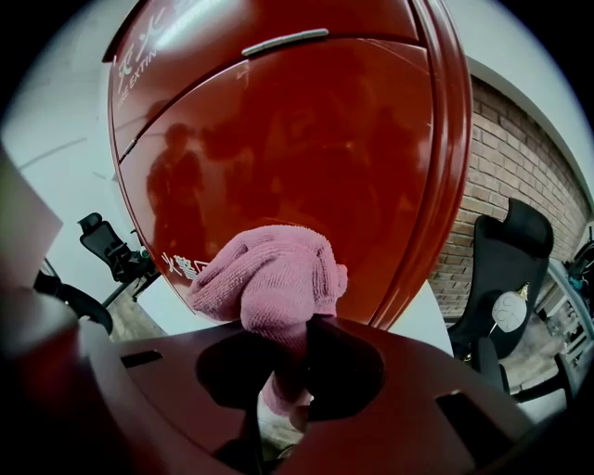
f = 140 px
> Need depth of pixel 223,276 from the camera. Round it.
8 cm
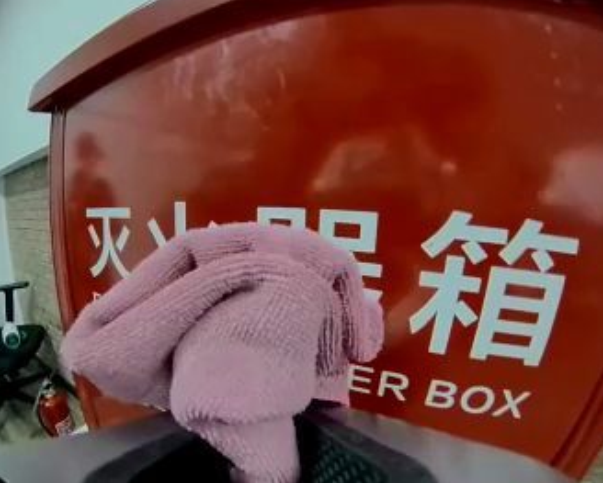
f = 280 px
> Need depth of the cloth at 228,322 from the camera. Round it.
7 cm
